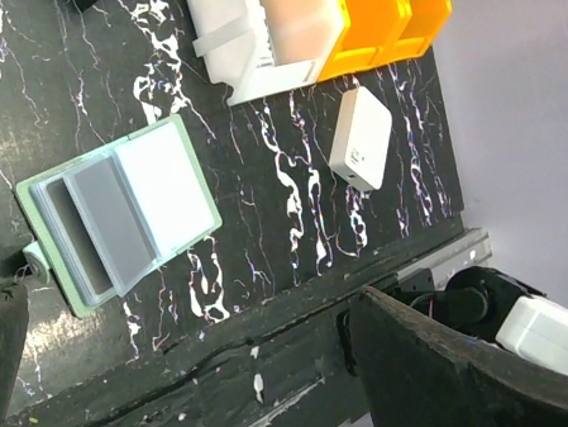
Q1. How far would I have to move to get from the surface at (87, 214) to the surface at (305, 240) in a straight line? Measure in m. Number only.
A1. 0.266

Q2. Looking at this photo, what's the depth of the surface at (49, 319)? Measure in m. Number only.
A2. 0.355

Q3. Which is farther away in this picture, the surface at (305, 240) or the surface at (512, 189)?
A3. surface at (512, 189)

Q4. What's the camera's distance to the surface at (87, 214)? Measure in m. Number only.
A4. 0.354

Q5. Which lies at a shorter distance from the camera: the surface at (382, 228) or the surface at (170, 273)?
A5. surface at (170, 273)

